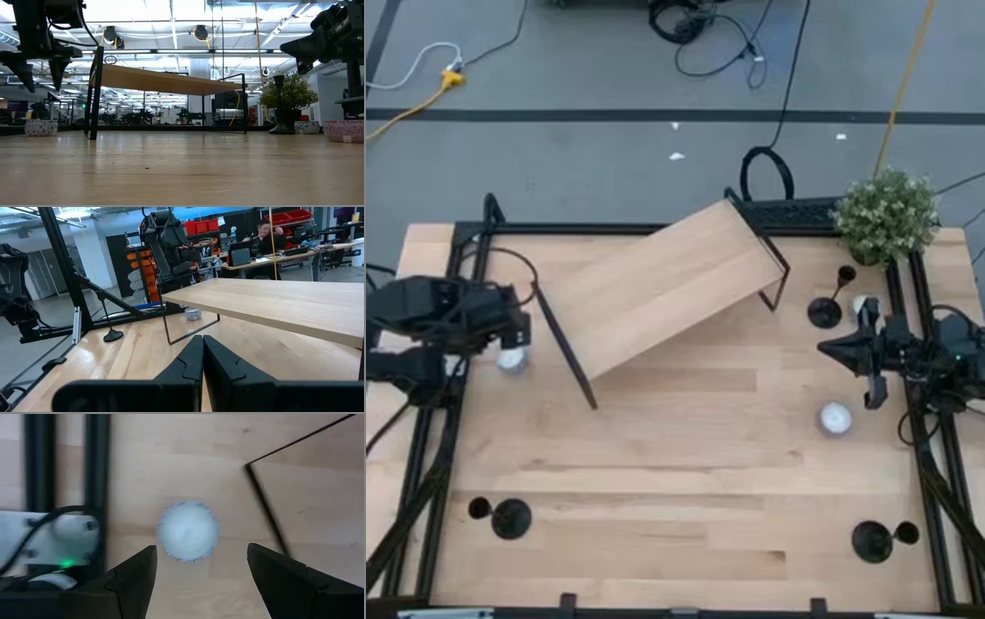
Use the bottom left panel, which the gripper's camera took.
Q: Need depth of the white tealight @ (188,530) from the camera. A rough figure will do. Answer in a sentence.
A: Its depth is about 177 mm.
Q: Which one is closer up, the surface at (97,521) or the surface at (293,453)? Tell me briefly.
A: The surface at (97,521).
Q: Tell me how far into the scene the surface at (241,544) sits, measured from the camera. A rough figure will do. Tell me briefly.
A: About 216 mm.
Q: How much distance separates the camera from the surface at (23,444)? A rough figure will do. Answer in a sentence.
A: Its depth is about 158 mm.
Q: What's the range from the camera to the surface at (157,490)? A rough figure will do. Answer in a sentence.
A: The surface at (157,490) sits about 202 mm away.
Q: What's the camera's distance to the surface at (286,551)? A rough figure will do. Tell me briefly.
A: Estimated at 221 mm.
